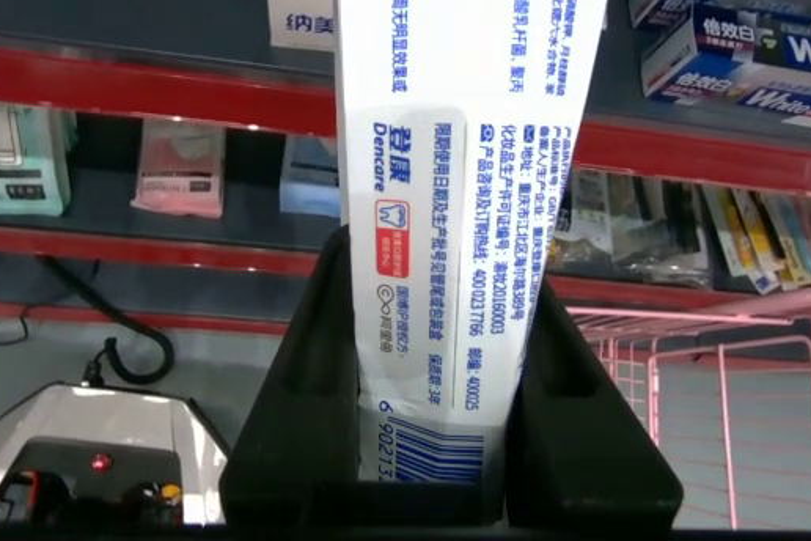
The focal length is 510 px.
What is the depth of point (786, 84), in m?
0.330
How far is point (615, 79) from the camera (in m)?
0.362
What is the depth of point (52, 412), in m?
0.975
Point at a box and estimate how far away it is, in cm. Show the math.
Position in the image: (792, 69)
Edge pixels: (760, 108), (776, 20)
Size in the image = √((776 - 760)² + (108 - 20)²) = 89 px
True size ≈ 5.6 cm
Depth = focal length · true size / size in the image = 510 · 5.6 / 89 = 32.1 cm
